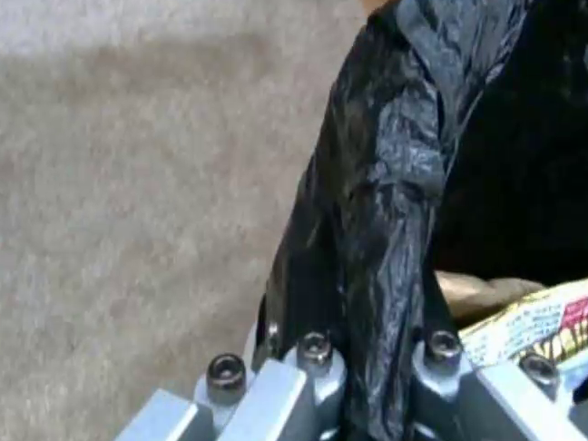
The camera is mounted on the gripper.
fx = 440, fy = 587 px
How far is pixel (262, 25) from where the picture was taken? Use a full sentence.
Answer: Pixel (262, 25) is at a depth of 567 mm.
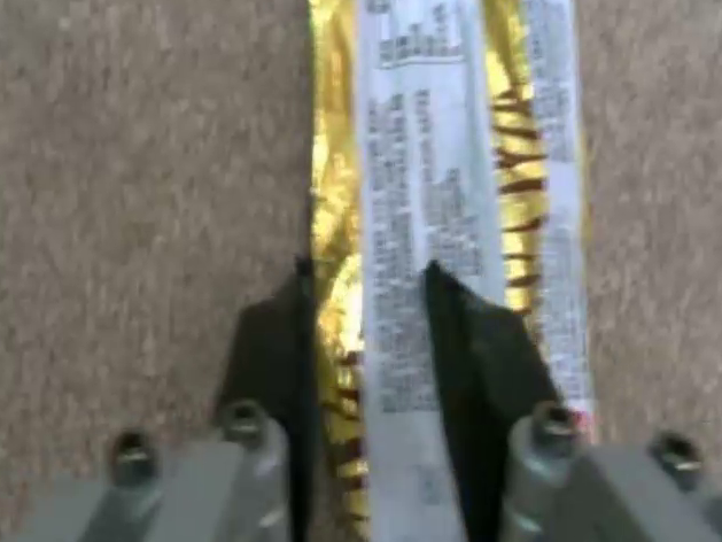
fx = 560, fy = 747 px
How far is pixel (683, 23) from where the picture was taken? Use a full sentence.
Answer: Pixel (683, 23) is at a depth of 175 mm.
